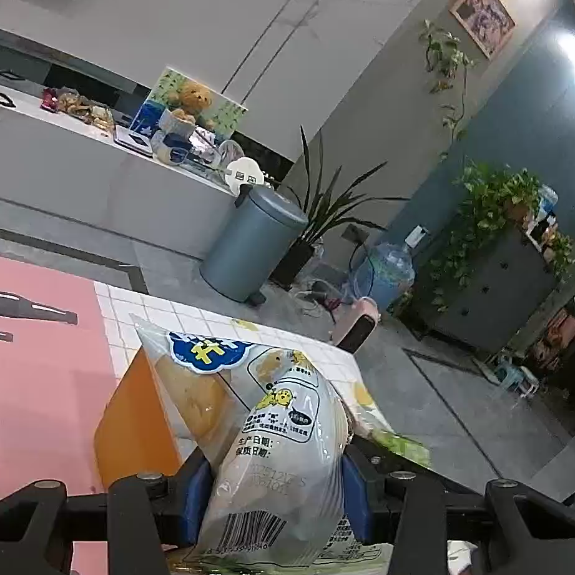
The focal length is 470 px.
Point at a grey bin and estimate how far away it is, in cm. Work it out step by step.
Location: (266, 223)
Opposite edges: (218, 291), (281, 196)
Apparent size = sqrt((281 - 218)^2 + (291 - 196)^2) = 114 px
Physical size: about 39.7 cm
Distance from the camera = focal length * physical size / apparent size = 470 * 39.7 / 114 = 163.7 cm
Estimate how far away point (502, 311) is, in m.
2.916
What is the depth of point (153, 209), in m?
1.483
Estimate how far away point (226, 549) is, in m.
0.122
